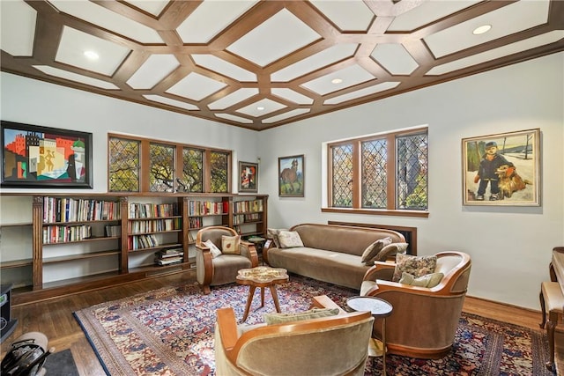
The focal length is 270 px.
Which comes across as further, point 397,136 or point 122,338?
point 397,136

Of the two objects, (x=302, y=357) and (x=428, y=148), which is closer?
(x=302, y=357)

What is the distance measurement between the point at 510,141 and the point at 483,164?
14.7 inches

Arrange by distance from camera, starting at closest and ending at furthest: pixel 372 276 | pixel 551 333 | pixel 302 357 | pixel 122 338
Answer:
pixel 302 357, pixel 551 333, pixel 122 338, pixel 372 276

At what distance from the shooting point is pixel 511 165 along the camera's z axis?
321 cm

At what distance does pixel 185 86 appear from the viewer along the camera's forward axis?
3.97m

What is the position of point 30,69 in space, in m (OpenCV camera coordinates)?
(-3.19, -1.51, 3.36)

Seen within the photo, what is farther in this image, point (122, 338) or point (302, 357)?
point (122, 338)

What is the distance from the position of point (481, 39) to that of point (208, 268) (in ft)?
13.9

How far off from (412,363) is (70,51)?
4559 mm

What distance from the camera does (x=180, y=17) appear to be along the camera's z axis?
2332 mm

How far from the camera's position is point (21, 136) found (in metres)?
3.52

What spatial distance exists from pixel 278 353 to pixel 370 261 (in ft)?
8.86

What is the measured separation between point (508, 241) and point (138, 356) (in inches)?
165

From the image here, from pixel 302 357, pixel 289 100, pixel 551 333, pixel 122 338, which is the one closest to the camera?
pixel 302 357

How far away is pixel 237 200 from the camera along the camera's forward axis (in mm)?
6055

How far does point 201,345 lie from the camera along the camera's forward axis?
96.2 inches

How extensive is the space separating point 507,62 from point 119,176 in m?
5.81

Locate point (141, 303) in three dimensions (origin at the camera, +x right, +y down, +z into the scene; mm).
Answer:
(-1788, 1469, 3375)

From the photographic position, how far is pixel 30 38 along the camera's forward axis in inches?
105

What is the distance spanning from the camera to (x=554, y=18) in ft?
7.85

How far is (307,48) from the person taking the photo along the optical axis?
2.90 metres

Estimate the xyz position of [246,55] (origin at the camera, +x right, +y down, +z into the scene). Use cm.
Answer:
(-41, -153, 304)
